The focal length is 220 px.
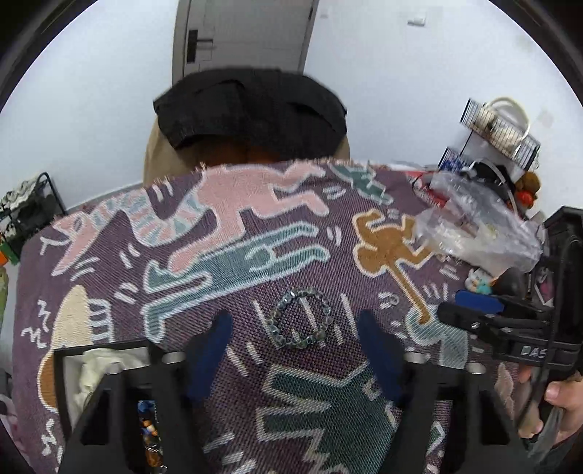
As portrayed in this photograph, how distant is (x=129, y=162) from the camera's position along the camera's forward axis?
44.81 inches

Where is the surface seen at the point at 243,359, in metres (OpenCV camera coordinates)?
(-0.043, 0.092, 0.177)

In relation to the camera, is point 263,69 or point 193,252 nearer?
point 193,252

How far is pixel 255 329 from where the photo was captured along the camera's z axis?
19.8 centimetres

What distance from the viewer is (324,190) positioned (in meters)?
0.36

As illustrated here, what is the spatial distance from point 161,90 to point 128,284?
1.38m

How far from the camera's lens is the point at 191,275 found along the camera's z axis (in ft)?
0.72

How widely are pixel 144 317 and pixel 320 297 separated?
0.18 metres

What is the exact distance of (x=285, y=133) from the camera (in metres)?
0.46

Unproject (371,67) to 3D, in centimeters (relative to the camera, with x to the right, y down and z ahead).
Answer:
(38.3, -91.6, 77.2)

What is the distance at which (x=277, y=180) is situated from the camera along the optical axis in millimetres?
333

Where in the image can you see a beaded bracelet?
(300,316)

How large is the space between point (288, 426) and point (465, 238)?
33.7 cm

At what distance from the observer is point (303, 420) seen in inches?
5.89

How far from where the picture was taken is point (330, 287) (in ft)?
0.79

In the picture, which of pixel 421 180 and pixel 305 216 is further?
pixel 421 180

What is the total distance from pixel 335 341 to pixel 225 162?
1.547 ft

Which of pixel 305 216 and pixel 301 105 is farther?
pixel 301 105
